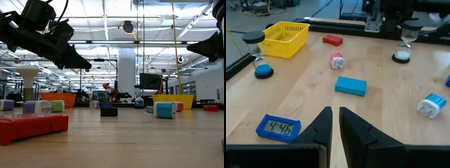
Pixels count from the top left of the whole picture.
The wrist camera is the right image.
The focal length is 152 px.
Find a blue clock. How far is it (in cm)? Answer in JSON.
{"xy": [277, 126], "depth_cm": 24.0}
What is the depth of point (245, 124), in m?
0.258
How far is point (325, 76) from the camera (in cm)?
36.4
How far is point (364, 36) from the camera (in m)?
0.542
